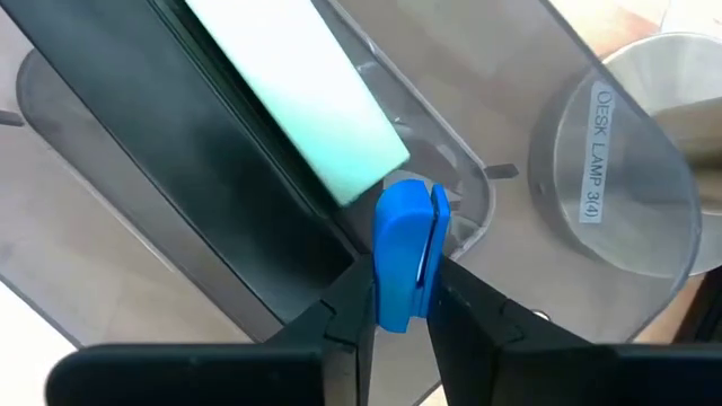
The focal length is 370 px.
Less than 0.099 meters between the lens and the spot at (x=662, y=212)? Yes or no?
no
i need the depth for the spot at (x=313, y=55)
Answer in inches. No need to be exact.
4 inches.
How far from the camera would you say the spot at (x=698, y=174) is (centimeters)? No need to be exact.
Depth: 13 centimeters.
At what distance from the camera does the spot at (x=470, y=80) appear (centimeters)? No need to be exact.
15 centimeters, roughly.
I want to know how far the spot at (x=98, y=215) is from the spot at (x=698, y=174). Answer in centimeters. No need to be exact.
Around 23 centimeters, point to point.
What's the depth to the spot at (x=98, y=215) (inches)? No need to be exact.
Maybe 6 inches.
